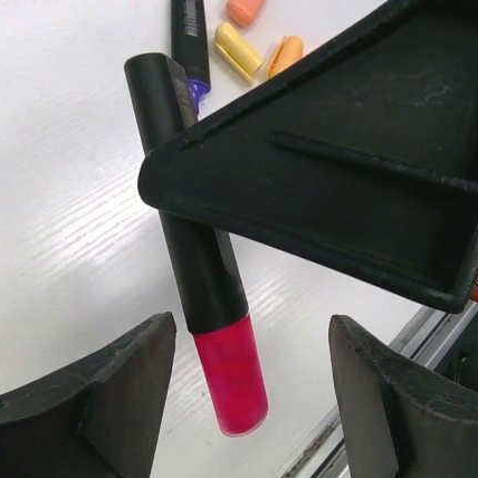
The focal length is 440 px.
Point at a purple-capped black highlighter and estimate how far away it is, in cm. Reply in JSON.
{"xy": [190, 44], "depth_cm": 29.9}
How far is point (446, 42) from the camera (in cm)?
8.7
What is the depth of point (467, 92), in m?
0.09
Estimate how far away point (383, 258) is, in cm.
9.4
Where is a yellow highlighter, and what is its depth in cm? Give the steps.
Location: (232, 45)
Edge pixels: (216, 29), (256, 72)
Apparent span = sqrt((256 - 216)^2 + (72 - 29)^2) = 59 px
Physical span ≈ 3.9 cm
Depth = focal length * physical span / apparent span = 440 * 3.9 / 59 = 29.1 cm
